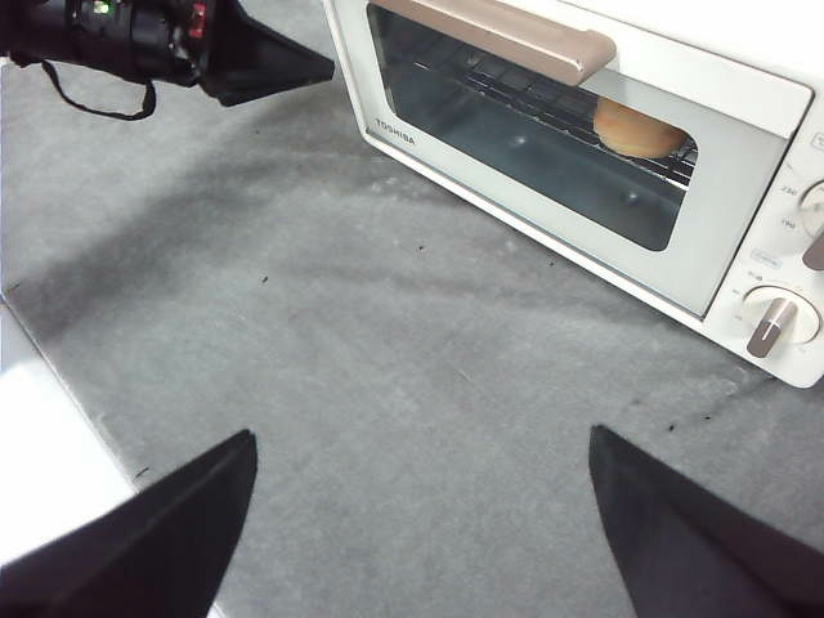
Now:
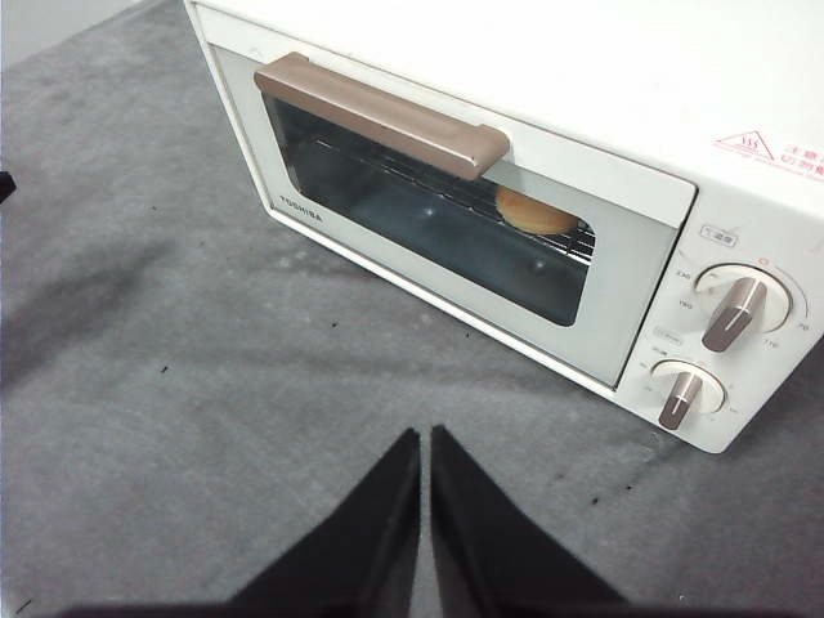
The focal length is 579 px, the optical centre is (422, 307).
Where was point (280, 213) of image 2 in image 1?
[374, 137]
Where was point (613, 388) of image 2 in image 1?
[701, 317]
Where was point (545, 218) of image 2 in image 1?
[644, 140]
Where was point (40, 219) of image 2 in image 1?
[155, 139]
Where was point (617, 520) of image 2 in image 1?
[692, 447]
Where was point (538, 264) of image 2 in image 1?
[631, 195]
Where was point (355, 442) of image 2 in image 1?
[437, 356]
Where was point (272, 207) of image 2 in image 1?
[367, 131]
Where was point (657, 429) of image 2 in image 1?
[743, 362]
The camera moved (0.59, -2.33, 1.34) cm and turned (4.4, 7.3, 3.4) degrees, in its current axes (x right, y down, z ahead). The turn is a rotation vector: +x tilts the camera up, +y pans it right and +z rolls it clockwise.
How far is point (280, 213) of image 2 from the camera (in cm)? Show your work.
Same point in image 1: (374, 137)
Lens distortion: small
With the camera's turn undone = (374, 137) rotated by (-4.4, -7.3, -3.4) degrees = (291, 187)
Parallax in y = 187 - 213 = -26 px
Pixels from centre = 187 - 307 = -120 px
Depth = (focal length × move down - pixels from centre × move ahead) / parallax = (579 × (-2.33) - (-120) × 1.34) / (-26) = (-1349.07 - (-160.8)) / (-26) = -1188.27 / (-26) = 45.7 cm
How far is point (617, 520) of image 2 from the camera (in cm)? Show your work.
Same point in image 1: (692, 447)
Lens distortion: small
With the camera's turn undone = (692, 447) rotated by (-4.4, -7.3, -3.4) degrees = (620, 473)
Parallax in y = 473 - 520 = -47 px
Pixels from centre = 473 - 307 = 166 px
Depth = (focal length × move down - pixels from centre × move ahead) / parallax = (579 × (-2.33) - 166 × 1.34) / (-47) = (-1349.07 - 222.44) / (-47) = -1571.51 / (-47) = 33.4 cm
